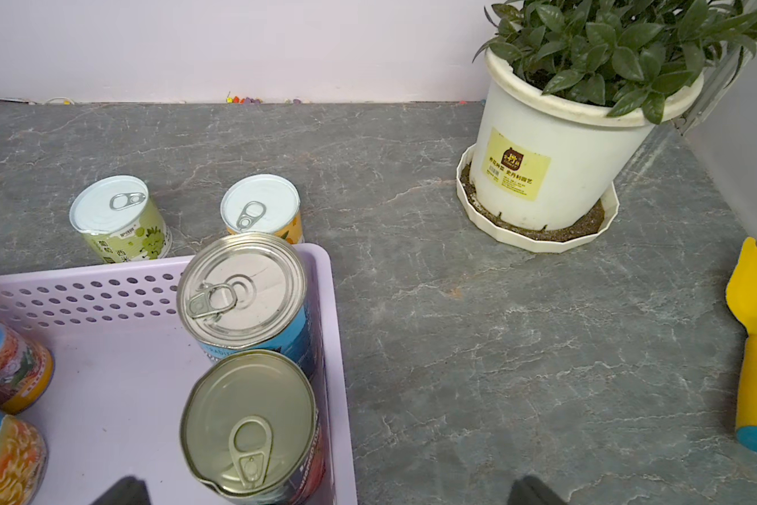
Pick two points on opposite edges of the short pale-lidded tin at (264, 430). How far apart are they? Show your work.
True span ≈ 7.3 cm
Edges: (183, 451), (318, 417)
Span in the image = √((318 − 183)² + (451 − 417)²) = 139 px
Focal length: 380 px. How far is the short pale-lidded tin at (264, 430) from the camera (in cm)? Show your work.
Depth = focal length × true span ÷ span in the image = 380 × 7.3 ÷ 139 = 20.0 cm
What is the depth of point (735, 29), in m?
0.244
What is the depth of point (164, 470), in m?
0.297
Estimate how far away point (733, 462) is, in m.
0.283
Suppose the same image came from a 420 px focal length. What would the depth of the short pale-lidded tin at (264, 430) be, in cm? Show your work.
Depth = focal length × true span ÷ span in the image = 420 × 7.3 ÷ 139 = 22.1 cm
